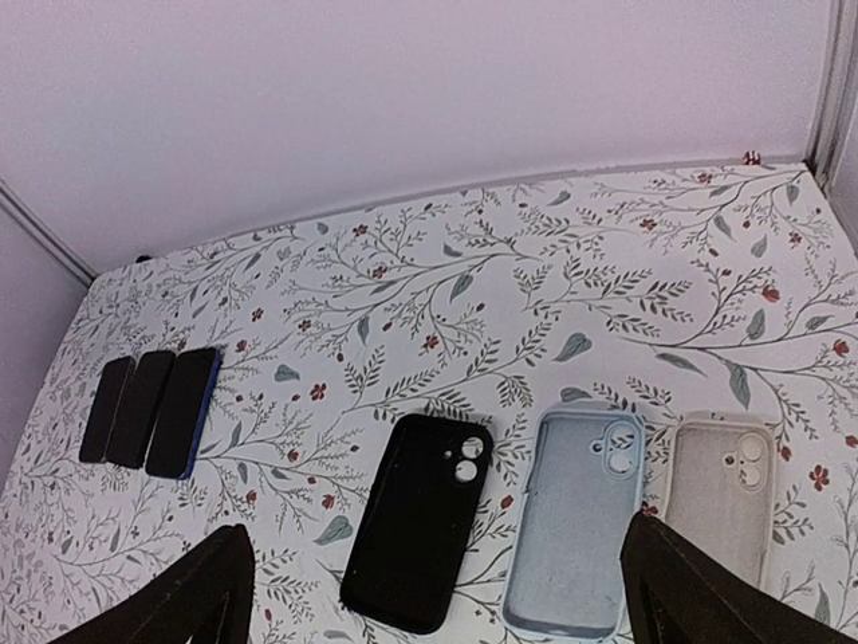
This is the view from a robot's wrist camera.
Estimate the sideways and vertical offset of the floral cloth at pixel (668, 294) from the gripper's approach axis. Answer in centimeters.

Right by 18.8 cm; down by 3.5 cm

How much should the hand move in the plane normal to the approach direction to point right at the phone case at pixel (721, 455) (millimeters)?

Right by 188 mm; down by 98 mm

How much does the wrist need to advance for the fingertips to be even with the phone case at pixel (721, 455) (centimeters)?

12.4 cm

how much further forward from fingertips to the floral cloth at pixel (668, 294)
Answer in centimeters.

24.4 cm

